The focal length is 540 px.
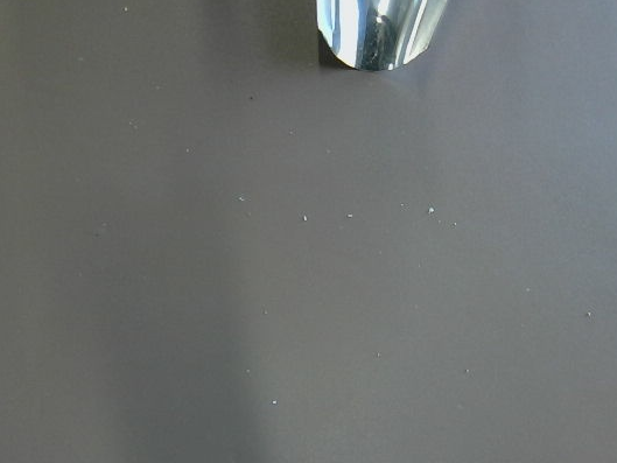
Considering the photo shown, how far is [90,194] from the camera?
0.343 m

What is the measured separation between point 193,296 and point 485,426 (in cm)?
20.6

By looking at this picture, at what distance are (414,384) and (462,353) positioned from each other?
36 mm

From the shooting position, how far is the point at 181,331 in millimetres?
344

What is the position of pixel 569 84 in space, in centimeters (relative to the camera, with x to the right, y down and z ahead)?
(16.4, -9.2, 34.3)

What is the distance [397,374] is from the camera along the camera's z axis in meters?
0.346

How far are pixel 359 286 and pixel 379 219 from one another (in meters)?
0.044

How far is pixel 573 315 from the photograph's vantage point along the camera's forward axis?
34.6cm

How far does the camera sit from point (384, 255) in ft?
1.130

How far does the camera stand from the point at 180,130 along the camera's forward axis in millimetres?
342

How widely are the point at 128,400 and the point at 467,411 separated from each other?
0.219 metres

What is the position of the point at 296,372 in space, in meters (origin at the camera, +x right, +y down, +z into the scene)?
(-0.008, 0.091, 0.345)

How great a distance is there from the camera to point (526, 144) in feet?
1.128

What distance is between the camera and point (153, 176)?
343 mm

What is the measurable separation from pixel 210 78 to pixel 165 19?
47 mm

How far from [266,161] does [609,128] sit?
21.7 cm

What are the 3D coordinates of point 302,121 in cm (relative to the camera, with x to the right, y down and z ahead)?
(-0.4, -6.9, 34.3)

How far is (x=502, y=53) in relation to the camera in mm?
343
